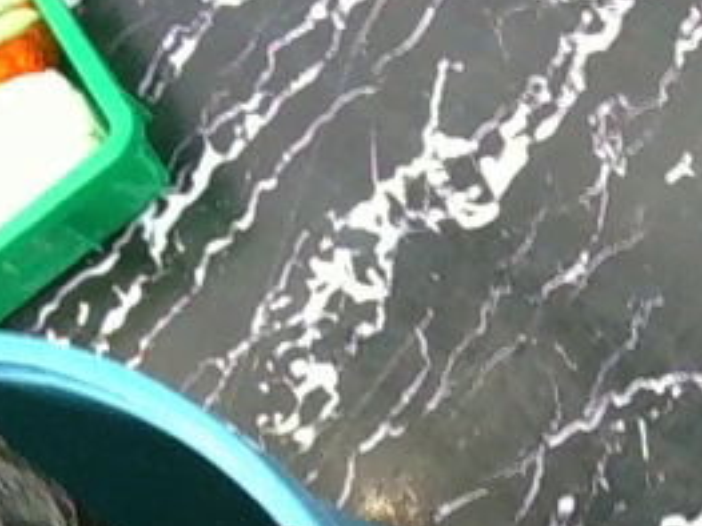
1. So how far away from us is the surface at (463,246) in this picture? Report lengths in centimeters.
Its depth is about 50.6 cm.
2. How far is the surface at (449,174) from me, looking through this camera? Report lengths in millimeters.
Estimated at 523 mm.
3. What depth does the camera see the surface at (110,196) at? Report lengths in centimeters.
Roughly 55.5 cm.
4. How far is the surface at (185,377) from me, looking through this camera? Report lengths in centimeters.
It's about 53.8 cm away.
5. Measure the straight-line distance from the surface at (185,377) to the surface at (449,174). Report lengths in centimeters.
Straight line: 16.6 cm.
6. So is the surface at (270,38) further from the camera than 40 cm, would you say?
Yes
